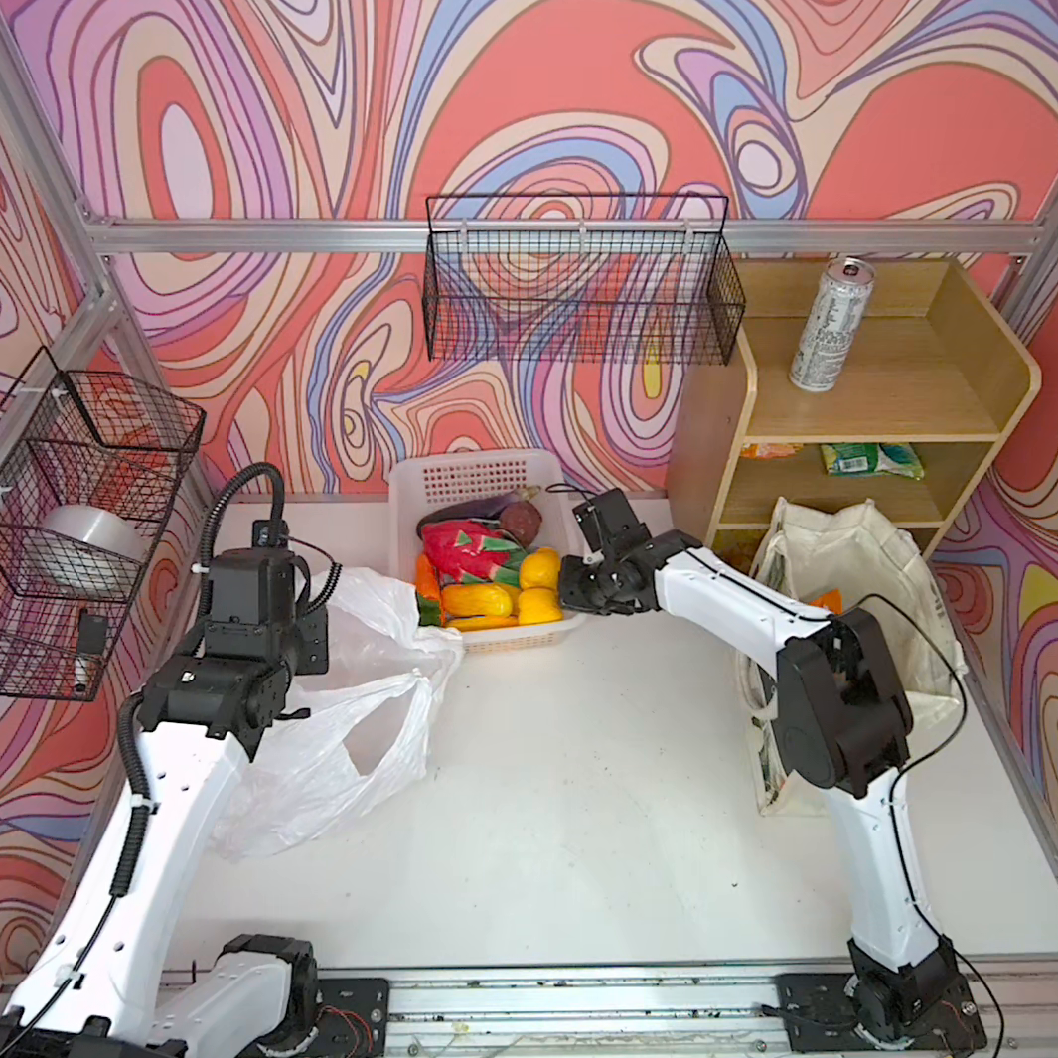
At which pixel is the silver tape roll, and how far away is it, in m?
(101, 527), 0.749 m
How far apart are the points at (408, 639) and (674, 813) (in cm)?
39.2
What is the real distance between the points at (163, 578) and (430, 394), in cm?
50.3
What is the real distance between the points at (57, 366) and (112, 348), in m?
0.198
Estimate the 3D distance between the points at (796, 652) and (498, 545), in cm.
54.2
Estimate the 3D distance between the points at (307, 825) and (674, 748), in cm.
47.0
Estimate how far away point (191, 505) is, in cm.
123.8
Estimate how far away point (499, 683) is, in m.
1.008
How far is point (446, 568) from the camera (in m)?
1.078
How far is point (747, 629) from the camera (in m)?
0.647
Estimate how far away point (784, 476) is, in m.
1.041
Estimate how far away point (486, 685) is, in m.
1.006
